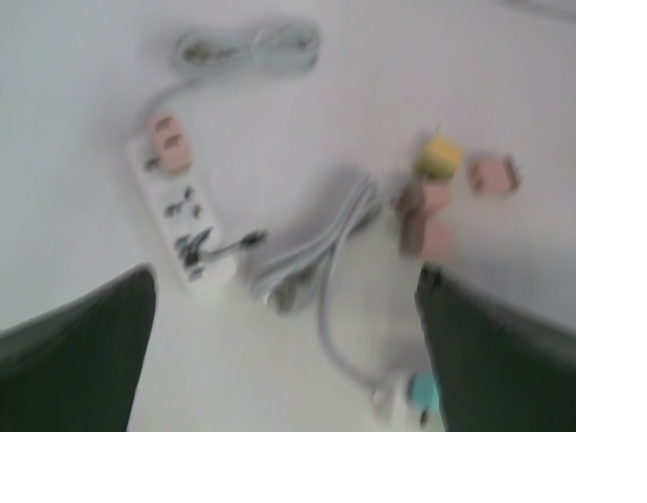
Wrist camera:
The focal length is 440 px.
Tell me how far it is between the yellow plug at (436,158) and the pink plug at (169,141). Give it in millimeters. Approximately 288mm.
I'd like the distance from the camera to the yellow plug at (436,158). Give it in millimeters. Approximately 489mm.
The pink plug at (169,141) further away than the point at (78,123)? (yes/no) No.
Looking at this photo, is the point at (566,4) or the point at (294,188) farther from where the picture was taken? The point at (566,4).
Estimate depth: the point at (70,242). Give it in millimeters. Approximately 400mm.
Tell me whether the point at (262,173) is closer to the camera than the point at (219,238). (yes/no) No.
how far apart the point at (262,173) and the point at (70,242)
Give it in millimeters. Approximately 195mm.
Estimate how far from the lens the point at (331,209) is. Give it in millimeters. Approximately 468mm.
